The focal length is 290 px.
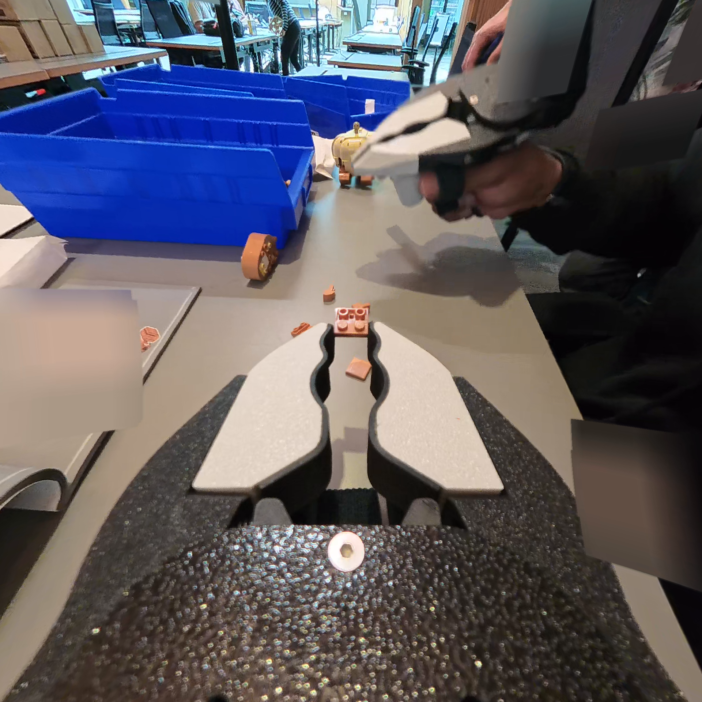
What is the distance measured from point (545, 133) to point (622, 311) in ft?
1.688

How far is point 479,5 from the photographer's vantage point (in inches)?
44.93

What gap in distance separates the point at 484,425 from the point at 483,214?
297 millimetres

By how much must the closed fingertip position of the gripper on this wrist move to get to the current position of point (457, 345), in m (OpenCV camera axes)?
(0.092, 0.006, 0.111)

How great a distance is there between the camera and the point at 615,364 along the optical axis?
26.1 centimetres

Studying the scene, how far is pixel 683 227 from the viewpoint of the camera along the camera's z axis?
0.301 meters

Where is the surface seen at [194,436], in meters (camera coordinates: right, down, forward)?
(-0.039, 0.021, 0.073)

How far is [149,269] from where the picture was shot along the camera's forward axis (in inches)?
11.94

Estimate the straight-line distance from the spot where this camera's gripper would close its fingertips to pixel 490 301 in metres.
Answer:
0.211

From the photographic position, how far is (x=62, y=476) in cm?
15.6

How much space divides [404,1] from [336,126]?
19.726 feet

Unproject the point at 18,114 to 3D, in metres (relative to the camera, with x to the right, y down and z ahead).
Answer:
(-0.340, -0.241, 0.301)

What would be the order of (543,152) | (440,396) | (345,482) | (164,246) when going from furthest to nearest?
(164,246) > (543,152) > (345,482) > (440,396)

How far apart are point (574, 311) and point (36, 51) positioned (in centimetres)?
293.0

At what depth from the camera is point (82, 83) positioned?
5.644 feet

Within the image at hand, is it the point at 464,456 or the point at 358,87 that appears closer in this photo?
the point at 464,456

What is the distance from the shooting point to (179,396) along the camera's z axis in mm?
208

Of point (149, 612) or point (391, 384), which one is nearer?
point (149, 612)

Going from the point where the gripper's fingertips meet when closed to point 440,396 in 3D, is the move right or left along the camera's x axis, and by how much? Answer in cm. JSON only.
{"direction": "right", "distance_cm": 2.7}

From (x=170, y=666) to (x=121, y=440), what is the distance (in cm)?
19.2

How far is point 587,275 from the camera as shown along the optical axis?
0.746 meters

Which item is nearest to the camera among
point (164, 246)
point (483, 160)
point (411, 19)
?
point (483, 160)

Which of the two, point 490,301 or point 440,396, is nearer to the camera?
point 440,396

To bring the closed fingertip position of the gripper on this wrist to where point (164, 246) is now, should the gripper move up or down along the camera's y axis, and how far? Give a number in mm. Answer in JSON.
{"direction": "up", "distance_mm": 106}

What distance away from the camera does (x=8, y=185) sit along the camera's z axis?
28.7 centimetres

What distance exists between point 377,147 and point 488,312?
175 millimetres

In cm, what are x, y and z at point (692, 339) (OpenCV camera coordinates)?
(23.3, -0.8, 20.1)
